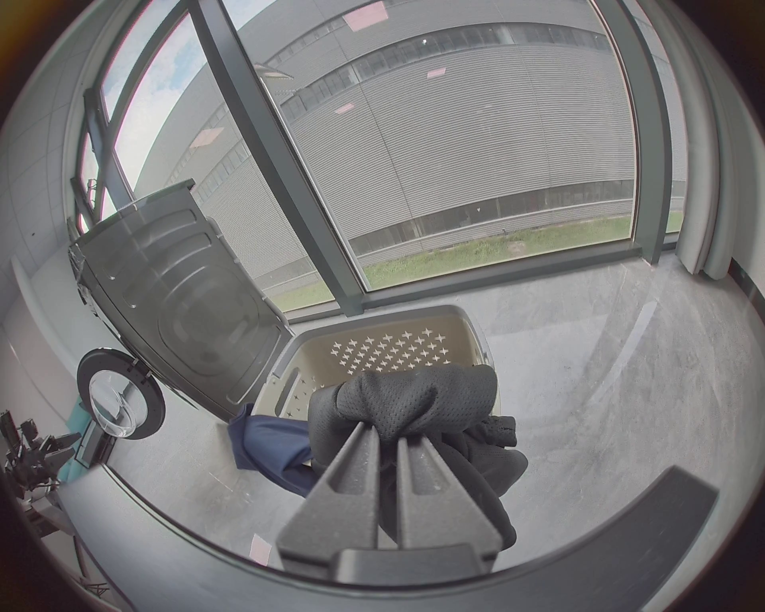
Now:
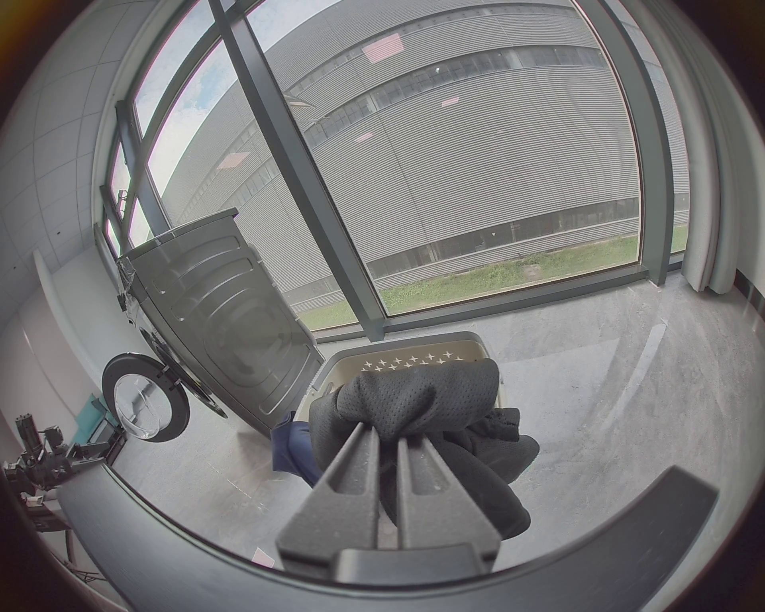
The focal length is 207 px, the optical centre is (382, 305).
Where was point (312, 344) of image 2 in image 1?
[284, 325]
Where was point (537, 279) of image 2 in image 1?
[523, 254]
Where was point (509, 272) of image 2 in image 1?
[493, 248]
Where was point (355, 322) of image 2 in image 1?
[332, 299]
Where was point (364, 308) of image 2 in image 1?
[340, 285]
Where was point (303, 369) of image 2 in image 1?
[273, 353]
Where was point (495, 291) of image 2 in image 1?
[480, 264]
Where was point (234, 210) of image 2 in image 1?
[190, 183]
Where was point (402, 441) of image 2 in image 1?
on the gripper
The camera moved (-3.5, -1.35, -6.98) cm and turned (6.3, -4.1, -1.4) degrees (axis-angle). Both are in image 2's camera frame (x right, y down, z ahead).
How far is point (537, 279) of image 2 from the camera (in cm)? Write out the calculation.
In image 1: (523, 254)
Lens distortion: too large to triangulate
Depth ≈ 84.2 cm
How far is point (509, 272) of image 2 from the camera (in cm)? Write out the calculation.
In image 1: (493, 248)
Lens distortion: too large to triangulate
Depth ≈ 86.9 cm
